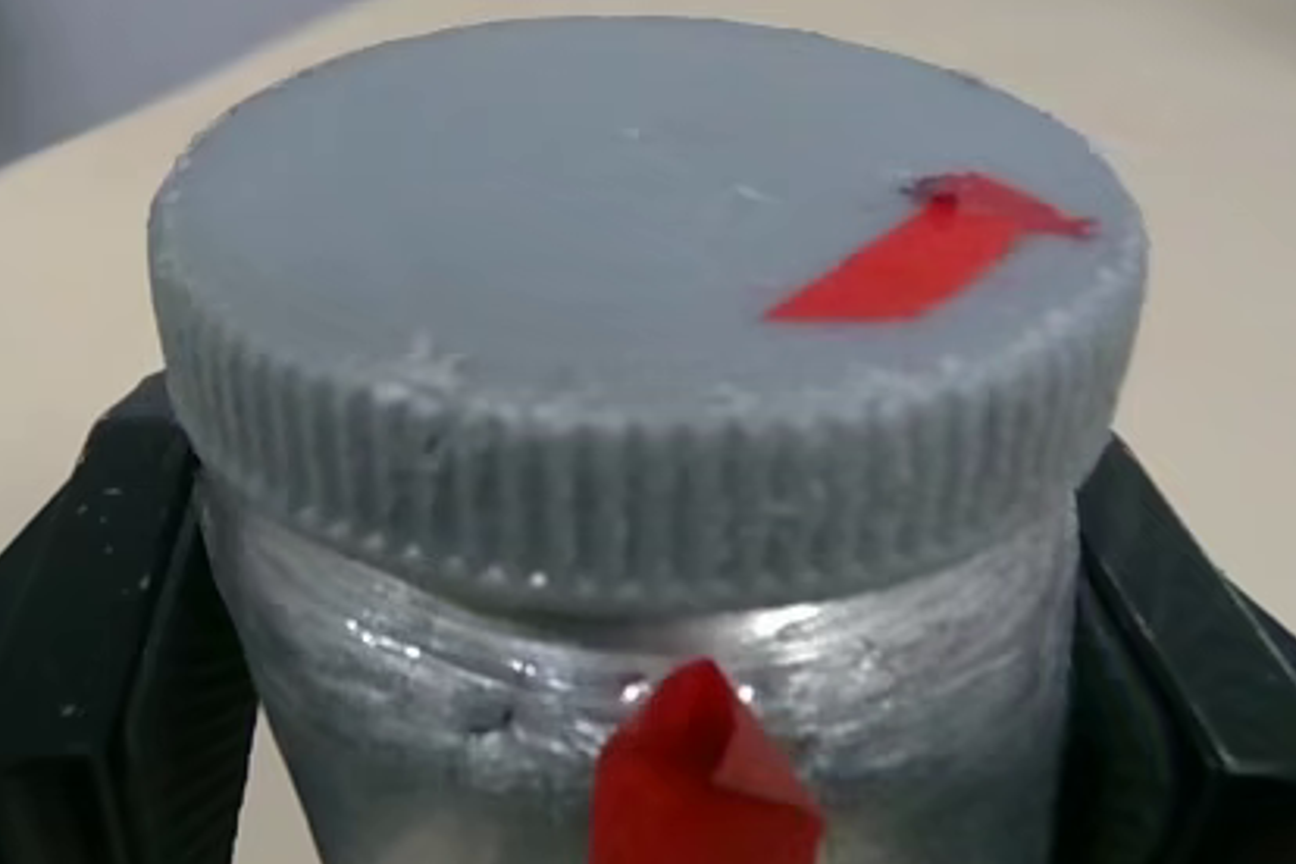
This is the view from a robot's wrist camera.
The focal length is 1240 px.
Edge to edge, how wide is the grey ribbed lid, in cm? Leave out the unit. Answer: 4.7
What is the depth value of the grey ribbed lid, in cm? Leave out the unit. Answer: 5.8
